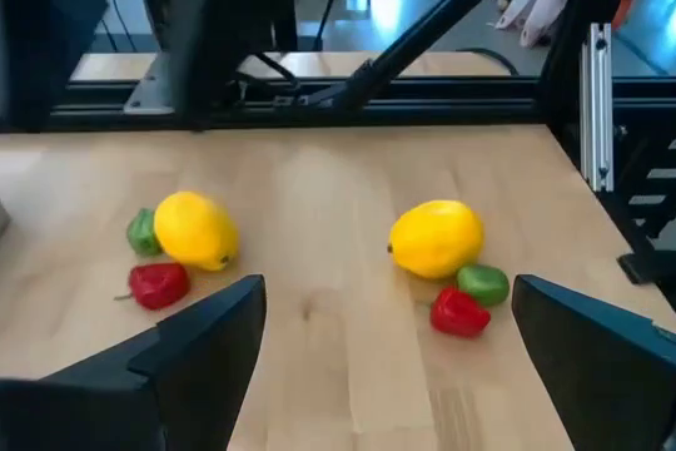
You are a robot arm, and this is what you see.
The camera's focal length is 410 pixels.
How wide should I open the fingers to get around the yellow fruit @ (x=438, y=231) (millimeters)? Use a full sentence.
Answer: The width of the yellow fruit @ (x=438, y=231) is 63 millimeters.
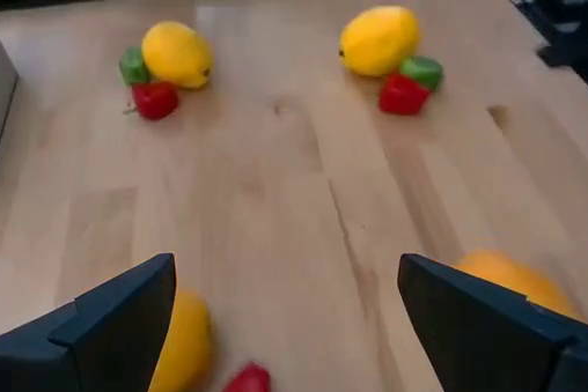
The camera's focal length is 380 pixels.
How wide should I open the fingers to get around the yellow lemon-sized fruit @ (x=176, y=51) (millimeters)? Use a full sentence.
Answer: The width of the yellow lemon-sized fruit @ (x=176, y=51) is 62 millimeters.
